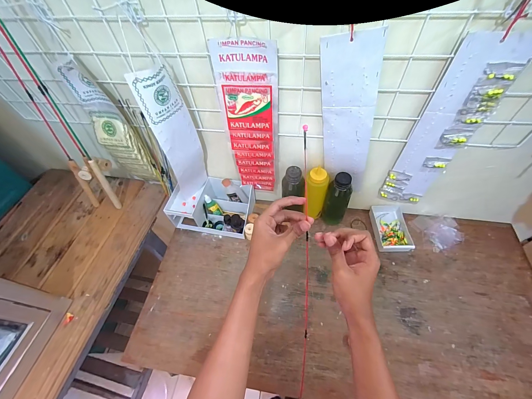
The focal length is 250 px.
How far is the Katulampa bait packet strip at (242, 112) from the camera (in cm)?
57.0
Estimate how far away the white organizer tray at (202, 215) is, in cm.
76.1
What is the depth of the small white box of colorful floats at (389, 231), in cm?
72.1
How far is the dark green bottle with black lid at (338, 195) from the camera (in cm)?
69.0
